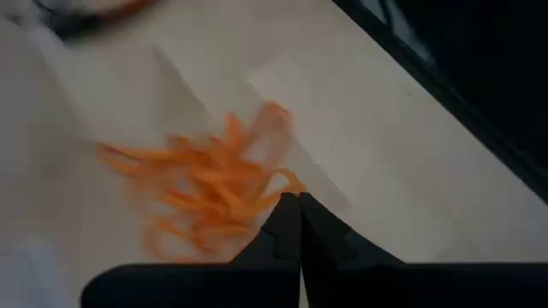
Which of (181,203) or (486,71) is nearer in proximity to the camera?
(181,203)

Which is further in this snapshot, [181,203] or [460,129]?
[460,129]

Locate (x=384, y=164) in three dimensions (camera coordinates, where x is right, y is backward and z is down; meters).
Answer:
(0.083, -0.213, 0.006)

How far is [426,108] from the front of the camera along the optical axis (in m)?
0.230

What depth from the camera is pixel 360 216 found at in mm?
200

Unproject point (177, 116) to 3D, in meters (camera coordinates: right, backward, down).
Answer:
(-0.079, -0.223, -0.032)

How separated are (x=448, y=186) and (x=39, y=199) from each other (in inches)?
11.92

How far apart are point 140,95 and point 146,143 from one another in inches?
1.74

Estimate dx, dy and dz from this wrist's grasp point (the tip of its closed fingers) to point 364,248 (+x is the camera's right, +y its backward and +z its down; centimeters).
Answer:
(1.0, 4.5, 0.2)

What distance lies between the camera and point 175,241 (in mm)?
192

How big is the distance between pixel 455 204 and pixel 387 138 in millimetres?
70

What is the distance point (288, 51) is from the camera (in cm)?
24.6

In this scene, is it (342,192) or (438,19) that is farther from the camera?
(438,19)

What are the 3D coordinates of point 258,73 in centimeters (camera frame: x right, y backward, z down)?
(-1.5, -23.8, -7.2)

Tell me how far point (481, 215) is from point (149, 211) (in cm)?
24.3

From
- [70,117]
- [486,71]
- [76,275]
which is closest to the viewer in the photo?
[76,275]

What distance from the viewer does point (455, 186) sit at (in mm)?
209

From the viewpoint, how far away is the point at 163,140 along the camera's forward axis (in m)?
0.216

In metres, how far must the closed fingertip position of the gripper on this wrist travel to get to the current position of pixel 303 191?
0.097

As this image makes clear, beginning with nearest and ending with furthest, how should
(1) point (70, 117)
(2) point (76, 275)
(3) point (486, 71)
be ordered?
(2) point (76, 275) < (1) point (70, 117) < (3) point (486, 71)

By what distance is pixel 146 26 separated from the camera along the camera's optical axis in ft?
0.826

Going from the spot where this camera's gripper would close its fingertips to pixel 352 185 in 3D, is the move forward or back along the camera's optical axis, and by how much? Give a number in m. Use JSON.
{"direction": "forward", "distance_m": 0.098}

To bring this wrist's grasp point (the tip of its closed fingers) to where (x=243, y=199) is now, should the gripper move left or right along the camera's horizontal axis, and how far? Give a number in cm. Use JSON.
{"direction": "left", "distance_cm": 3.4}

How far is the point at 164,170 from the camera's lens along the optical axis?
0.680 feet

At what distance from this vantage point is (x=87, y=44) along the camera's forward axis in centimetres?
24.5

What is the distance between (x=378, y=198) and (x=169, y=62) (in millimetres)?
206

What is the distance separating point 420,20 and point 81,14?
0.310 m
